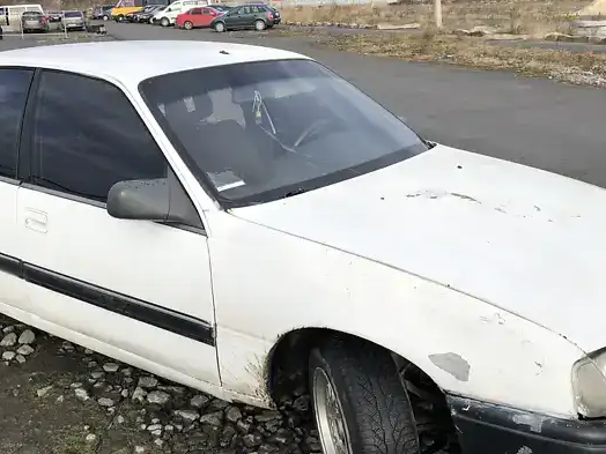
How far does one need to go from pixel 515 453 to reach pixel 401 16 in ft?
168

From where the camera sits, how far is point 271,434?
3.33 m

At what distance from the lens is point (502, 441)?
2280 millimetres

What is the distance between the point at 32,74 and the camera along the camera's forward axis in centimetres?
374

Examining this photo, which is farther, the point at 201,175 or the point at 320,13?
the point at 320,13

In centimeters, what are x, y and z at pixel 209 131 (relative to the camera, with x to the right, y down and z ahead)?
(-39, -40, 326)

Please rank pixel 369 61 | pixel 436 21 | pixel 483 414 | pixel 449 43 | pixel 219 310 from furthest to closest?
pixel 436 21
pixel 449 43
pixel 369 61
pixel 219 310
pixel 483 414

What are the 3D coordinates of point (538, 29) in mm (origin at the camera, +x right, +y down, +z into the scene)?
(8597, -7211, 28726)

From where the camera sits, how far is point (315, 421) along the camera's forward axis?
312 centimetres

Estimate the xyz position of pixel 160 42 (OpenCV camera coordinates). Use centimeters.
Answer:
(-79, -102, 432)

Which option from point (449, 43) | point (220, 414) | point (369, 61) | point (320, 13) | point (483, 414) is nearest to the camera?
point (483, 414)

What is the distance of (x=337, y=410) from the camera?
8.71ft

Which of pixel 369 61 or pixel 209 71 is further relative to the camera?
pixel 369 61

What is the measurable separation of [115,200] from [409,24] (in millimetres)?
41040

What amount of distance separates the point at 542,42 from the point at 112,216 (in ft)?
80.9

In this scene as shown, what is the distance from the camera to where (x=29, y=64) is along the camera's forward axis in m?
3.79

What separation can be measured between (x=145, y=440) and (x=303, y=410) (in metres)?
0.73

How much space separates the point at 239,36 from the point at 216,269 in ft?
118

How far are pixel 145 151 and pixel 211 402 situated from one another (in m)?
1.24

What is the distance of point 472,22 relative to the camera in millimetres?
38146

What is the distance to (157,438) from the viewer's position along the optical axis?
10.9 feet

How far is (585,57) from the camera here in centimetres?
1870

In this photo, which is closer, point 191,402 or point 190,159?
point 190,159
